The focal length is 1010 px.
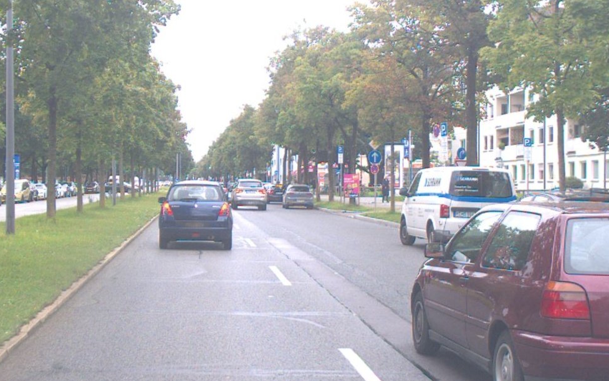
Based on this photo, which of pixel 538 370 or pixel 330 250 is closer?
pixel 538 370

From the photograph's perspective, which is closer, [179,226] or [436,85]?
[179,226]

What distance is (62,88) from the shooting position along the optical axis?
26666mm

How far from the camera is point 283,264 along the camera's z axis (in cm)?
1922

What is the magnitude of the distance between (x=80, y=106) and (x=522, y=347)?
24.2m

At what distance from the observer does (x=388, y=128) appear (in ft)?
144

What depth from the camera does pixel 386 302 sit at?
1350cm

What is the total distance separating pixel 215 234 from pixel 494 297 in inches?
588

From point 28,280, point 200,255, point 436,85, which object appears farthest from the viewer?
point 436,85

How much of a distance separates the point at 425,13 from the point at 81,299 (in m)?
22.9

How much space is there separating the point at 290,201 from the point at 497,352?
53677mm

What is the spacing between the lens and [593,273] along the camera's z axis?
6055mm

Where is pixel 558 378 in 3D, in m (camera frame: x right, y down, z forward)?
(1.49, 1.06, 6.07)

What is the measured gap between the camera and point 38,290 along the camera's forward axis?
39.0 ft

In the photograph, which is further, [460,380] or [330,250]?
[330,250]

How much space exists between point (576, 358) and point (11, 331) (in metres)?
5.19

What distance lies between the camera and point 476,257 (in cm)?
811

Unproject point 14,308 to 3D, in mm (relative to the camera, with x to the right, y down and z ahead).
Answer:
(-3012, 1169, 10281)

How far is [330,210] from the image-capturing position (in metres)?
57.0

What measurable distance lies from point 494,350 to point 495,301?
0.35 meters

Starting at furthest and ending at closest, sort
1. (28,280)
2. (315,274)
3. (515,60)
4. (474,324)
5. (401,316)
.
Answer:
(515,60), (315,274), (28,280), (401,316), (474,324)

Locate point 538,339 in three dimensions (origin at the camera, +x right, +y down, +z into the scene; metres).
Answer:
(1.48, 0.90, 6.53)

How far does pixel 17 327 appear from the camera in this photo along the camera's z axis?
919 centimetres
